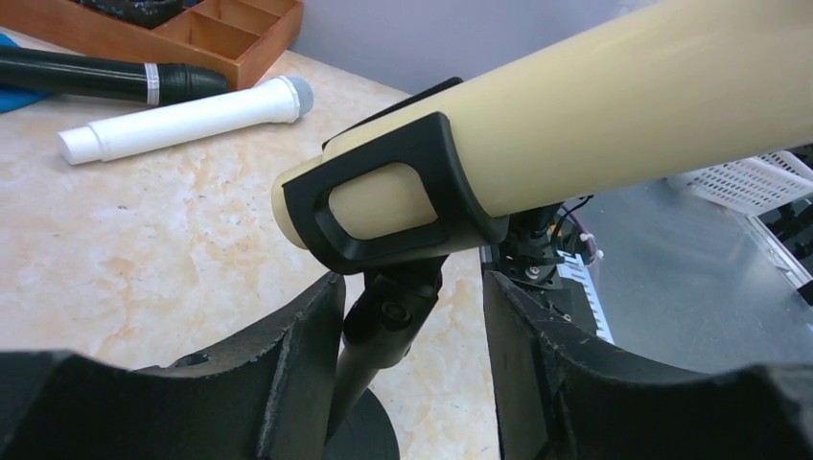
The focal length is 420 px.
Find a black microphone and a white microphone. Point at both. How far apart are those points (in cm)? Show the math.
Black microphone: at (43, 71), depth ≈ 33.4 cm
White microphone: at (123, 136), depth ≈ 32.7 cm
Offset in the image plane ≈ 8.8 cm
Depth offset = 33.4 - 32.7 = 0.7 cm
Straight-line distance = √(offset in the image plane² + depth offset²) = √(8.8² + 0.7²) = 8.8 cm
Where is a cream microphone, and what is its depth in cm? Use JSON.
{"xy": [670, 93], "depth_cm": 6.7}
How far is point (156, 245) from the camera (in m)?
0.297
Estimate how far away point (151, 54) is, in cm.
41.6
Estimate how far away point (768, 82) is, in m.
0.062
